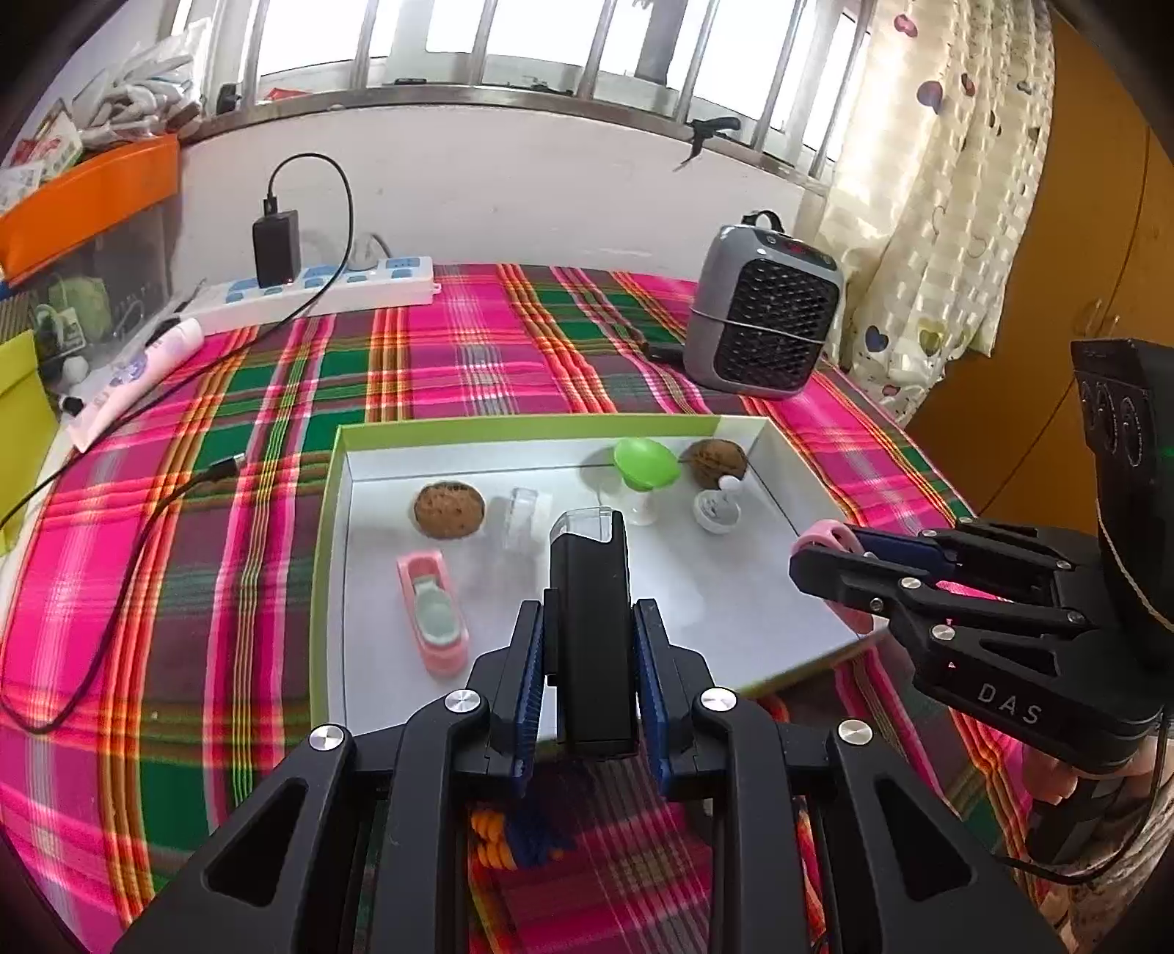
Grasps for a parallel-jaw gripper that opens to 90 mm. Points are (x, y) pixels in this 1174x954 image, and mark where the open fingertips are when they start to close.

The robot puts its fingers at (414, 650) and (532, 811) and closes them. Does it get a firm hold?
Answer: No

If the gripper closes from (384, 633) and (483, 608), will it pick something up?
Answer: Yes

